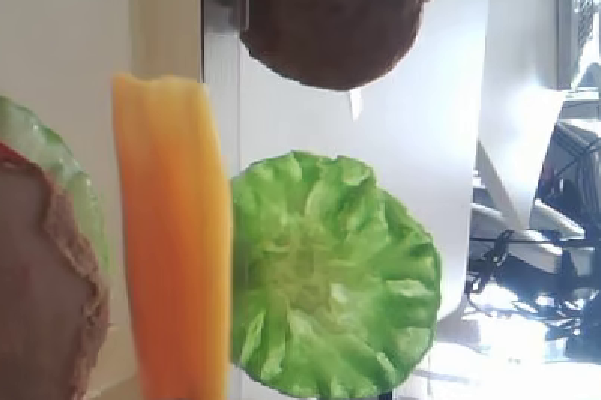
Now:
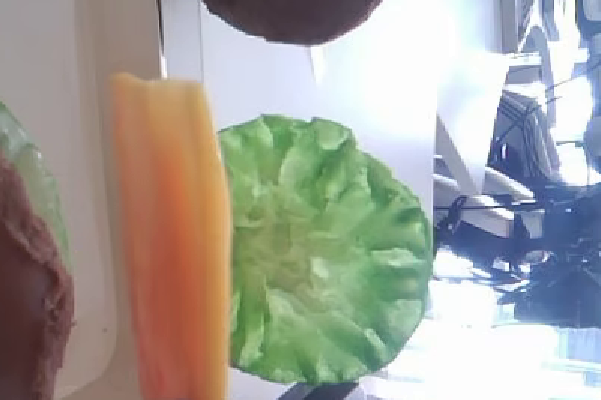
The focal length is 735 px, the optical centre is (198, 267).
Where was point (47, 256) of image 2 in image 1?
[88, 270]
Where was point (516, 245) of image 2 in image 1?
[562, 282]
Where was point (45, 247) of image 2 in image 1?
[88, 262]
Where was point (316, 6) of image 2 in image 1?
[346, 57]
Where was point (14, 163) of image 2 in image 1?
[66, 189]
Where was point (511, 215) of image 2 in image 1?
[559, 251]
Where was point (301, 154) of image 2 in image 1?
[326, 188]
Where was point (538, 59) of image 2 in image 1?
[597, 95]
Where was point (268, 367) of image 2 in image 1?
[287, 382]
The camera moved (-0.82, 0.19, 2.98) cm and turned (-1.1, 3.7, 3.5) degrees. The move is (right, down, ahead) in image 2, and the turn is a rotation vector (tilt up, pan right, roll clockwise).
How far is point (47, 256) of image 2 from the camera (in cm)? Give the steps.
In image 1: (88, 270)
Lens distortion: small
With the camera's turn undone = (88, 270) rotated by (1.1, -3.7, -3.5) degrees = (39, 264)
Shift in x = 39 - 47 = -8 px, too small to triangulate
Depth by eye ~ 18.5 cm
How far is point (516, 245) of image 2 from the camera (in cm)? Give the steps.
In image 1: (562, 282)
Lens distortion: small
With the camera's turn undone = (562, 282) rotated by (1.1, -3.7, -3.5) degrees = (505, 247)
Shift in x = 505 - 516 = -11 px
Pixels from centre = 505 - 198 = 307 px
Depth = (focal length * move right - pixels from centre * move ahead) / shift = (735 * (-0.82) - 307 * 2.98) / (-11) = (-602.7 - 914.86) / (-11) = -1517.56 / (-11) = 138.0 cm
